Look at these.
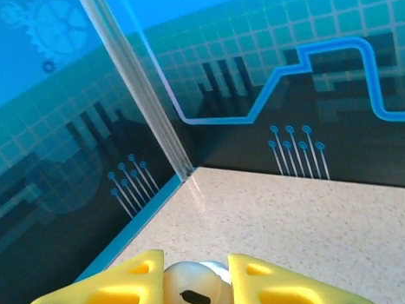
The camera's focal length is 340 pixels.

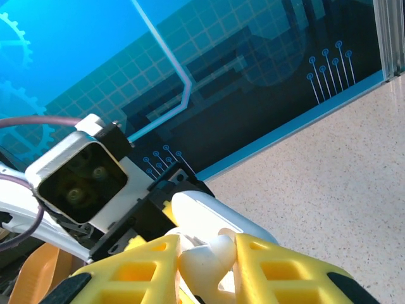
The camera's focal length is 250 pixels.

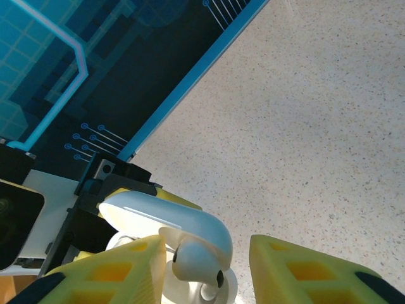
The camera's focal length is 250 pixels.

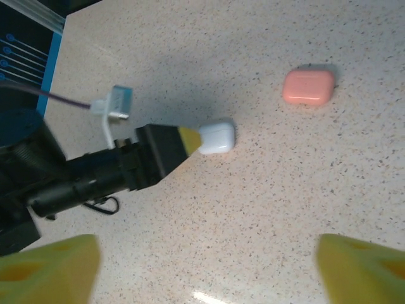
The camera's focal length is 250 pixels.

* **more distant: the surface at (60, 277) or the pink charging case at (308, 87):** the pink charging case at (308, 87)
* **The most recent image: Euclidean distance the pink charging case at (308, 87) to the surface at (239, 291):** 27.3 centimeters
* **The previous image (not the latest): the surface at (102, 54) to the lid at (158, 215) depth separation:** 47.5 centimeters
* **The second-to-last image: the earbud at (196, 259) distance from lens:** 9.3 centimeters
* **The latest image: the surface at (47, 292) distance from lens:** 6.4 centimeters
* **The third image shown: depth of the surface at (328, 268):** 6.5 centimeters
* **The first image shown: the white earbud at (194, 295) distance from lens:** 8.3 centimeters
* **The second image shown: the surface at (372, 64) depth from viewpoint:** 68.2 centimeters
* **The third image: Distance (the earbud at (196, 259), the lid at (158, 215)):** 2.3 centimeters
